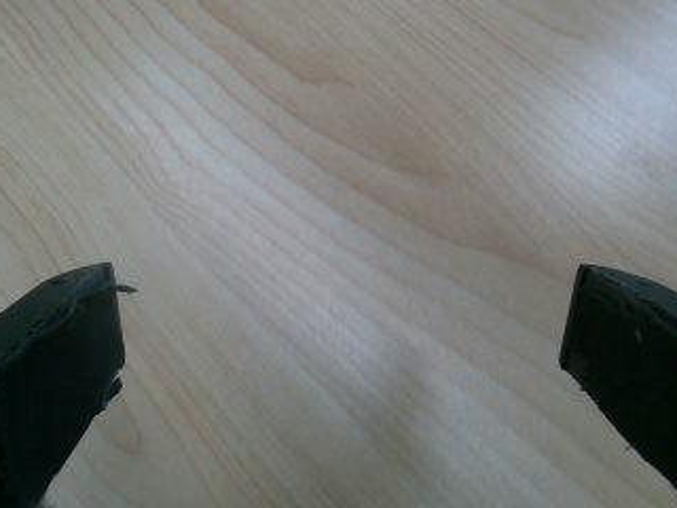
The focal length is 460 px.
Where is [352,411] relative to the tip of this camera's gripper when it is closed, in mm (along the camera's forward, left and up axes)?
(19, -4, -39)

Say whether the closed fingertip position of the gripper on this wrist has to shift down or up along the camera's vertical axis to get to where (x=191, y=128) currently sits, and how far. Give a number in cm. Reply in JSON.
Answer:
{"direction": "up", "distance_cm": 4.9}

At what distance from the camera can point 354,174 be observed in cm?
15.9

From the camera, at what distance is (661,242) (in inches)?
6.76

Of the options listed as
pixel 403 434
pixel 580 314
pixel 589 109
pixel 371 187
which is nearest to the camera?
pixel 580 314

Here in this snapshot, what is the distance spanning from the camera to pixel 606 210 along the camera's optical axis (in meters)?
0.172

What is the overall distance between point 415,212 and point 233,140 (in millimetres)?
66

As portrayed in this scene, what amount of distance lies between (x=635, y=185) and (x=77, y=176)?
19.7 cm

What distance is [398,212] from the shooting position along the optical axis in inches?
6.17

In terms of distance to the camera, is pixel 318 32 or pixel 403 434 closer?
pixel 403 434

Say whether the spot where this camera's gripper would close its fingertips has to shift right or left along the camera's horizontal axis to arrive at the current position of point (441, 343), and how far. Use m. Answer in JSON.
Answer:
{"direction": "right", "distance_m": 0.031}

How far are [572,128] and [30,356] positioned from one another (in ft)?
0.625

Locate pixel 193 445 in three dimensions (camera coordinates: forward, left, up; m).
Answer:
(0.121, 0.039, -0.052)

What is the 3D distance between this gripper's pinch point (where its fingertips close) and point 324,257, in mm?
35

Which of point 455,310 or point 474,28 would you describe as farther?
point 474,28

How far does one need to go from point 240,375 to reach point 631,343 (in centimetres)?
9.4

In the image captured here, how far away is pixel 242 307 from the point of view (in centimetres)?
13.6

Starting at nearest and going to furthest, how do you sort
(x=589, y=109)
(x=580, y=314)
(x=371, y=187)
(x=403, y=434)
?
(x=580, y=314) → (x=403, y=434) → (x=371, y=187) → (x=589, y=109)

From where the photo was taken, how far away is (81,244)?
5.26 inches

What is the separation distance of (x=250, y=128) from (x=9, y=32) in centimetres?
9.3

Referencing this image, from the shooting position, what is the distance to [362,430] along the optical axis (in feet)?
0.430

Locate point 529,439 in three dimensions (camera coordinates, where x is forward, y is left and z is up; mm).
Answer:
(139, -56, -54)

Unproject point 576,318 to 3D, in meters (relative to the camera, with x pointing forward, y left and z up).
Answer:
(0.090, -0.044, -0.012)

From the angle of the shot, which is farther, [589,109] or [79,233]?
[589,109]

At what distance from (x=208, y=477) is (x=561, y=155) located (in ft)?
0.533

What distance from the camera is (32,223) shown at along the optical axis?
0.133 meters

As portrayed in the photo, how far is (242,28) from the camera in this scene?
17.2 centimetres
